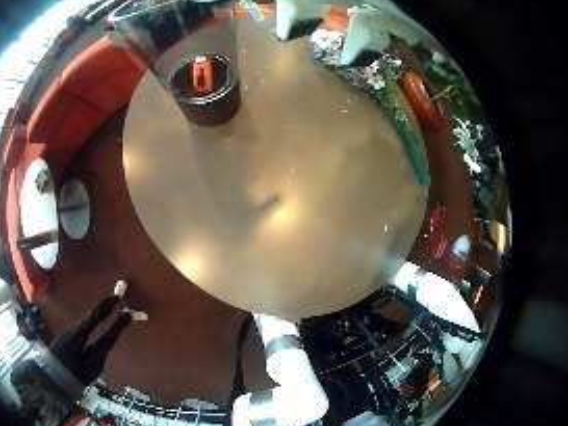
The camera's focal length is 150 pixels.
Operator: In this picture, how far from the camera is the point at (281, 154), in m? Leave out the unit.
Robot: 0.306
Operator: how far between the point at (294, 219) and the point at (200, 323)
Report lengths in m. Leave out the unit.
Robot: 1.377
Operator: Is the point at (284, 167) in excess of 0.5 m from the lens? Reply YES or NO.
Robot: NO
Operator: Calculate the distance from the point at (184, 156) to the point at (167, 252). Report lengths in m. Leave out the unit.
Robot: 0.203
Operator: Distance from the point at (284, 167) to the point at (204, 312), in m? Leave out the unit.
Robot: 1.334
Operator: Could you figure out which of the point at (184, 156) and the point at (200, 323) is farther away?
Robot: point at (200, 323)
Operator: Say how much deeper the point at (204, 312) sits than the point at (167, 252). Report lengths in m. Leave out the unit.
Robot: 0.772
